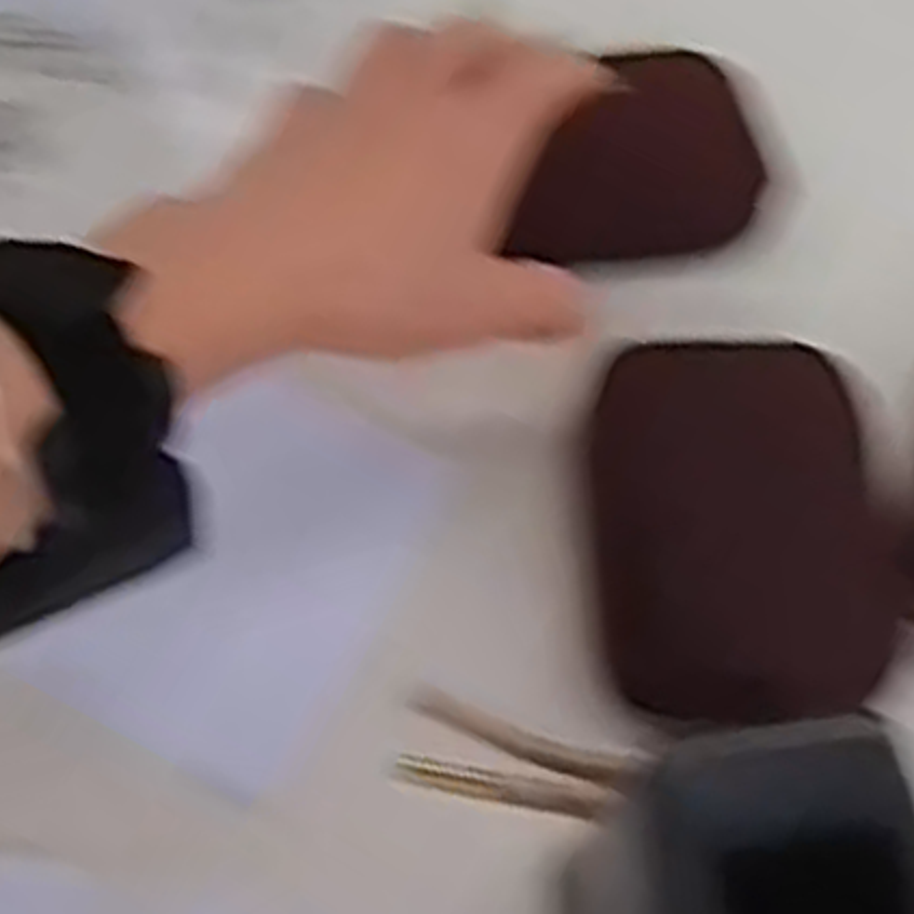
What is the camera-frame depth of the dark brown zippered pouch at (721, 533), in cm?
45.2
